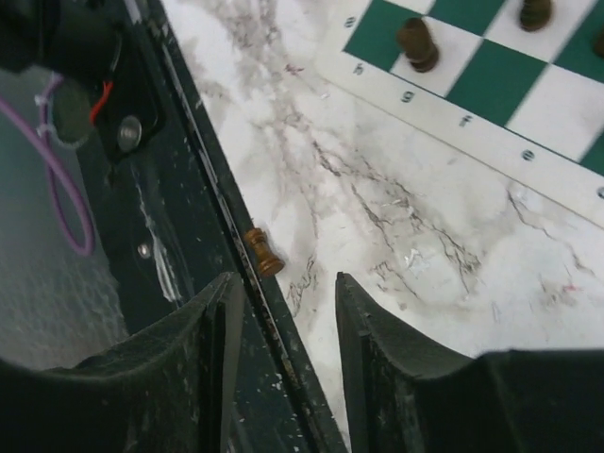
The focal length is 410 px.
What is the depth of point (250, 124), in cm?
29.4
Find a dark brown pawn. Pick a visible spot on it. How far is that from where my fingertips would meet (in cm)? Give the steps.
Where the fingertips would meet: pixel (287, 281), depth ≈ 14.9 cm
Dark brown pawn: pixel (415, 40), depth ≈ 20.5 cm
Ahead = object depth - fingertip depth = 20.5 - 14.9 = 5.6 cm
Right of the fingertips ≈ 6.2 cm
Down from the fingertips ≈ -11.4 cm
Distance = √(ahead² + right² + down²) = √(5.6² + 6.2² + (-11.4)²) = 14.1 cm
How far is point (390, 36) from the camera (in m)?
0.244
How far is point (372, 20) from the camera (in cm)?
25.1
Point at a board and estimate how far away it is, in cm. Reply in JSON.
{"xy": [521, 99], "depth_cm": 20.7}
